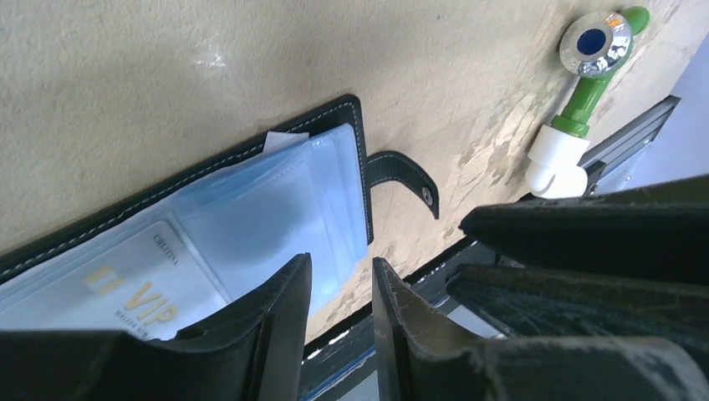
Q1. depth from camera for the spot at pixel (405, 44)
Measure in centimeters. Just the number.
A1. 15.9

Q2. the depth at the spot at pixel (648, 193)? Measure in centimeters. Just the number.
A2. 10.5

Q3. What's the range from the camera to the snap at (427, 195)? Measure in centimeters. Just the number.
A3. 17.9

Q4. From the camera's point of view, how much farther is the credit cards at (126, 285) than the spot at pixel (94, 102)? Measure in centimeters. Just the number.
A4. 2.9

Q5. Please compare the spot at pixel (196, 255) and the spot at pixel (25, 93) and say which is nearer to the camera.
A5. spot at pixel (25, 93)

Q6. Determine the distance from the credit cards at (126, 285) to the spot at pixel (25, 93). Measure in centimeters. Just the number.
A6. 7.0

